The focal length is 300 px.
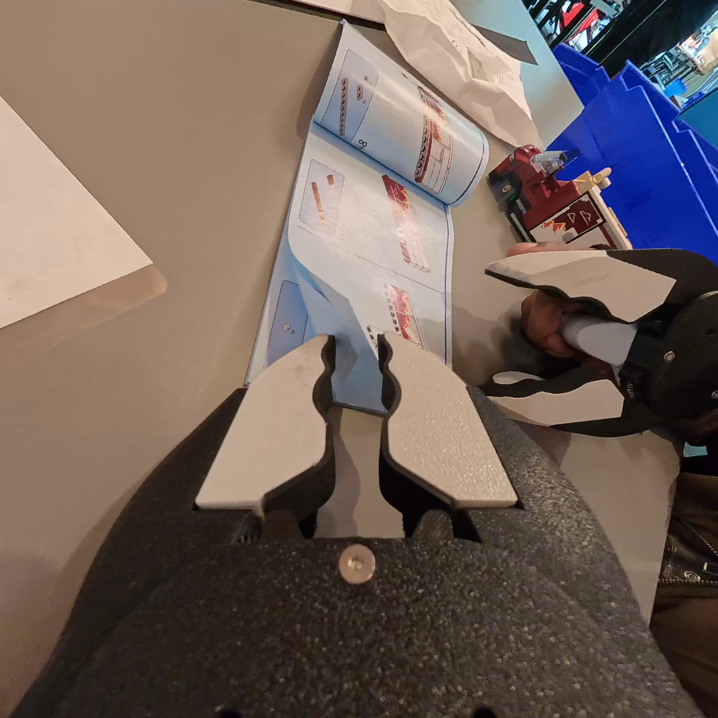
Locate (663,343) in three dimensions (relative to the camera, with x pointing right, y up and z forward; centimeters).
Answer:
(16.5, 0.8, 16.3)

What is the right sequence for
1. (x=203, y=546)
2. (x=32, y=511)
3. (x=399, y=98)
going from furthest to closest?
(x=399, y=98) > (x=32, y=511) > (x=203, y=546)

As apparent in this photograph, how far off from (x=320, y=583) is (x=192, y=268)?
148 millimetres

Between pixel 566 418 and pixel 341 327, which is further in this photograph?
pixel 566 418

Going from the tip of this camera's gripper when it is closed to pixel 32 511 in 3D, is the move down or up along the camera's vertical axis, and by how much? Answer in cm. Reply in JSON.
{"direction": "down", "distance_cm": 6.0}

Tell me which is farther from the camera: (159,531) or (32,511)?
(32,511)

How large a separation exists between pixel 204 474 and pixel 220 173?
0.555 ft

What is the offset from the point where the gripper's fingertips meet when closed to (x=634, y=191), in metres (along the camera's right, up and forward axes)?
(0.311, 0.179, 0.195)

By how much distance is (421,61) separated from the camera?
0.973 ft

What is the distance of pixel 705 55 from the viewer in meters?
3.792

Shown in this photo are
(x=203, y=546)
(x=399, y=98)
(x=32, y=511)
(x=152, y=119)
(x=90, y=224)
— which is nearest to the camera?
(x=203, y=546)

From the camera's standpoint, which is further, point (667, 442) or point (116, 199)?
point (667, 442)

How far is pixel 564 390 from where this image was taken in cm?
17.5

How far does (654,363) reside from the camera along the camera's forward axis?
167 mm

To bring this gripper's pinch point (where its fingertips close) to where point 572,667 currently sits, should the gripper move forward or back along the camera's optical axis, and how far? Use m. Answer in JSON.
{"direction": "back", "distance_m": 0.105}

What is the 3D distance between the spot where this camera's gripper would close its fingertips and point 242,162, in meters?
0.131

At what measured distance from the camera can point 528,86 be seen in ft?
1.525

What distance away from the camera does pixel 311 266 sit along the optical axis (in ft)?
0.576

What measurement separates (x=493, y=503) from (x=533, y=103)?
2.029 ft

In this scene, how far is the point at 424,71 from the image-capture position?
0.994 ft

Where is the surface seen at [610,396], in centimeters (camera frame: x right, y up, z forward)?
(14.6, -2.2, 17.4)

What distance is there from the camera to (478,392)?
0.302 ft

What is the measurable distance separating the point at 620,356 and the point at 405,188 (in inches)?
7.41

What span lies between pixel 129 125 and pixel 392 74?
0.525 ft

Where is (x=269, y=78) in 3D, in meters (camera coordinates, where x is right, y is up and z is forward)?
(-0.061, 0.192, 0.206)

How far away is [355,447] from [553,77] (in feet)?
2.490

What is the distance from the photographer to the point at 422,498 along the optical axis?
0.067 meters
